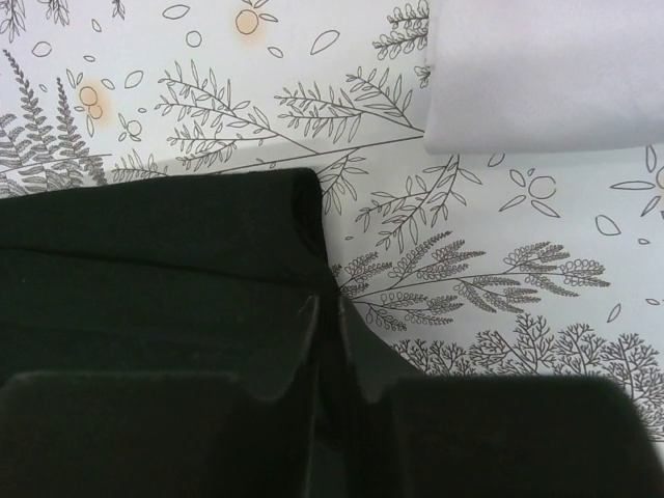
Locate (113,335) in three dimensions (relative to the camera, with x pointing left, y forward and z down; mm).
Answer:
(103, 191, 39)

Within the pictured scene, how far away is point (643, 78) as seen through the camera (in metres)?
0.097

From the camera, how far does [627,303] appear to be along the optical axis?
0.452 ft

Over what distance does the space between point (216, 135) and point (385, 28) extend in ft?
0.241

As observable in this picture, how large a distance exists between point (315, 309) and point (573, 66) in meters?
0.101

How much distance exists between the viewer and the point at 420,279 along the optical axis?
0.155 meters

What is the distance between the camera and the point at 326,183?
15.3 cm

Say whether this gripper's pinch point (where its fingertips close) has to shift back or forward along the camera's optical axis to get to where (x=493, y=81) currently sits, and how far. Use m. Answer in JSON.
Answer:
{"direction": "back", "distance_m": 0.041}

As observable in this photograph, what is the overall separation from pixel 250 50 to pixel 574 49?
0.103 meters

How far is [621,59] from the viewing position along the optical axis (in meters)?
0.097

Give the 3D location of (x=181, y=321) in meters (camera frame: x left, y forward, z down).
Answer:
(0.067, 0.179, 0.030)

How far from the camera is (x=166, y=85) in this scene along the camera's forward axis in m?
0.158

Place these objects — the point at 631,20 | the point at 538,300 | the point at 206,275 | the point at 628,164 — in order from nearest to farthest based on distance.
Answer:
the point at 631,20
the point at 628,164
the point at 538,300
the point at 206,275

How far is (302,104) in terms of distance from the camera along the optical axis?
0.146 meters

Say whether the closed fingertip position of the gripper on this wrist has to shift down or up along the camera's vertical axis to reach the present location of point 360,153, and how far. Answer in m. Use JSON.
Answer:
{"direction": "up", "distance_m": 0.055}

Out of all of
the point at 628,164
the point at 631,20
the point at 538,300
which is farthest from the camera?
the point at 538,300

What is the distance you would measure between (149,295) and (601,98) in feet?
0.576

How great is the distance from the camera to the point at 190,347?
184 millimetres

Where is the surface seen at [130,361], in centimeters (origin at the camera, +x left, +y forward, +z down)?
(9.8, 19.6, 5.2)

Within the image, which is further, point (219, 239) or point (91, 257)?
point (91, 257)

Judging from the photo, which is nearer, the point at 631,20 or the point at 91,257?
the point at 631,20

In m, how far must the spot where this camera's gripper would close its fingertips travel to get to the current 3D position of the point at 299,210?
0.037

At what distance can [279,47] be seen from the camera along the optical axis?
142 millimetres

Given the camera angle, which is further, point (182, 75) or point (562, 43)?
point (182, 75)

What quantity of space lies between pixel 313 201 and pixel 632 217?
0.349 ft

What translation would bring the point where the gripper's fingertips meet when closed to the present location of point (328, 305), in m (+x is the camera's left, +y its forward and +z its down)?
(0.000, 0.011, 0.001)

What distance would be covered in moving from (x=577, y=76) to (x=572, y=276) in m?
0.069
